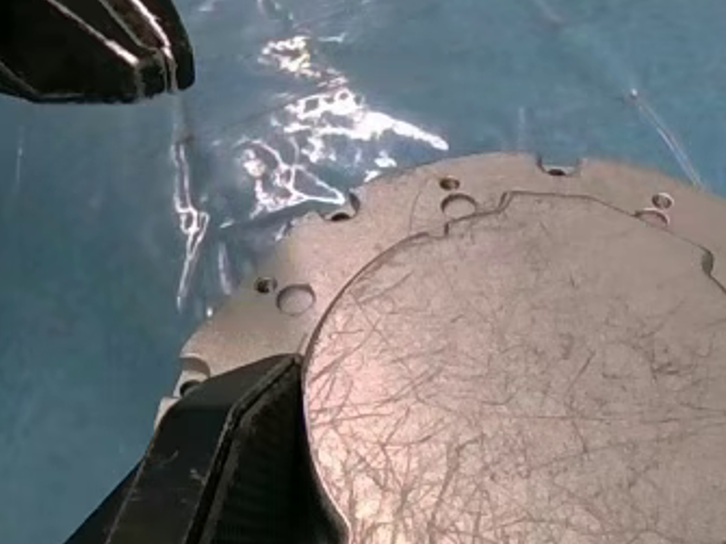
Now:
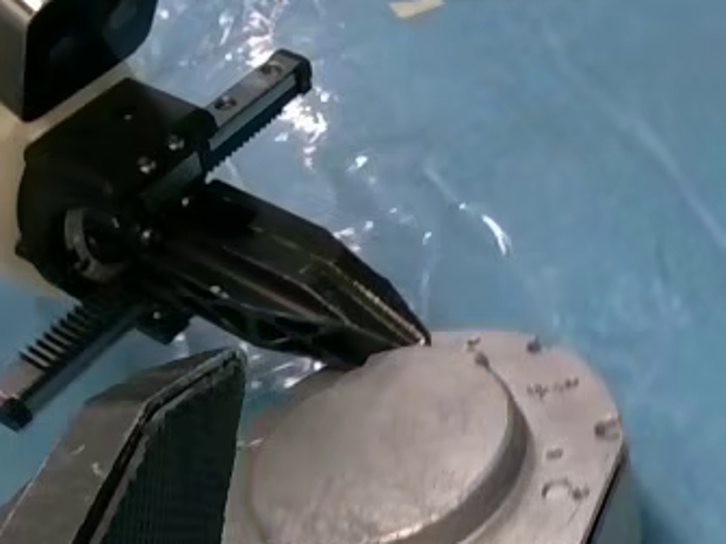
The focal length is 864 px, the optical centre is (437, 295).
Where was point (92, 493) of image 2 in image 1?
on the gripper
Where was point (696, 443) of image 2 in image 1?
out of view
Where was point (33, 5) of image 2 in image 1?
out of view
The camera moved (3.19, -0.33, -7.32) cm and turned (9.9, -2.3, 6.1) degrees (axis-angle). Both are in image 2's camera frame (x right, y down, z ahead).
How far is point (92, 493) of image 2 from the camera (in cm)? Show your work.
In image 1: it moves with the camera, so can't triangulate
Depth ≈ 6.8 cm
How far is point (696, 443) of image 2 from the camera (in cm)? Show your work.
In image 1: out of view, so can't triangulate
Depth ≈ 21.8 cm
